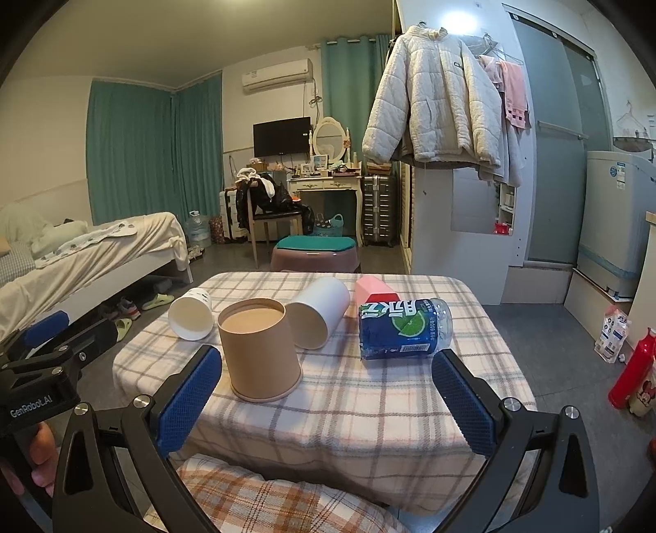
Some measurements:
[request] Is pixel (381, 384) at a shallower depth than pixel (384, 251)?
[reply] Yes
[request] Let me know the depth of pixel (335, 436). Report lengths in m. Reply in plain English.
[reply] Pixel (335, 436) lies at roughly 0.200 m from the camera.
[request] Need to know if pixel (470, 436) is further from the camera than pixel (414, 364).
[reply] No
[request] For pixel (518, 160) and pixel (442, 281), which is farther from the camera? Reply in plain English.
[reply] Depth comparison of pixel (518, 160) and pixel (442, 281): the farther is pixel (518, 160).
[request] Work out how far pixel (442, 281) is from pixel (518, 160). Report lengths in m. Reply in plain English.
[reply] Between pixel (442, 281) and pixel (518, 160), the distance is 1.053 m.
